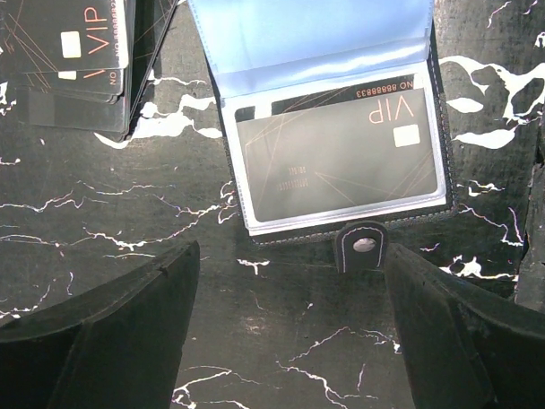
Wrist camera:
[request] Find the depth of the loose credit cards @ (71, 59).
[reply] Approx. 17.9 centimetres
[request] Tell me the distance from the camera to the spot at pixel (354, 256).
[reply] Approx. 19.1 centimetres
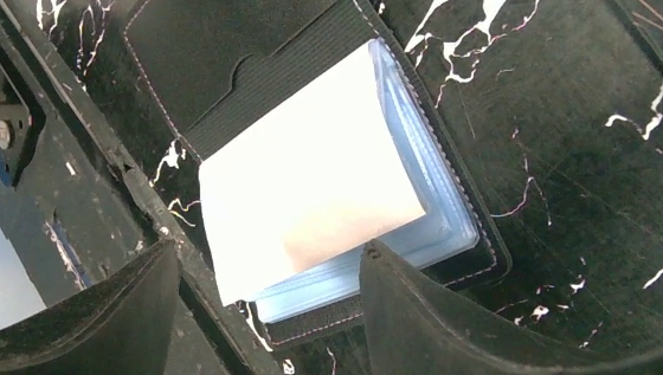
[request] Find the depth of the white credit card @ (316, 166).
[reply] Approx. 17.4 centimetres
[request] Tell me the distance from the camera to the black pocket @ (246, 24).
[reply] Approx. 19.8 centimetres
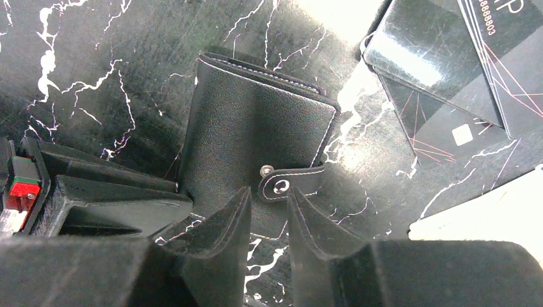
[request] Find the depth of the card holder @ (256, 134).
[reply] Approx. 15.6 centimetres
[request] Tell me the distance from the camera to the spot at pixel (299, 113).
[reply] Approx. 15.1 centimetres
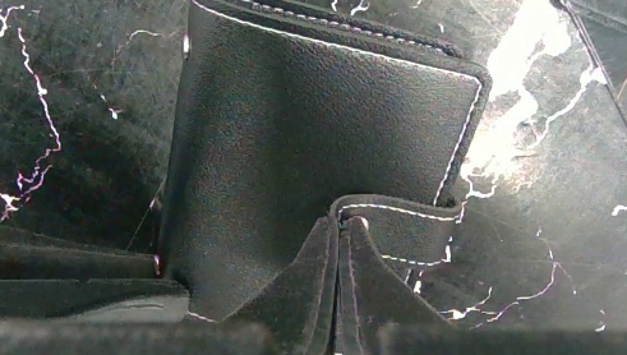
[request] Find the depth of the black card holder @ (314, 114).
[reply] Approx. 14.9 centimetres
[request] Tell me the distance from the camera to the spot at pixel (448, 40).
[reply] Approx. 14.6 centimetres
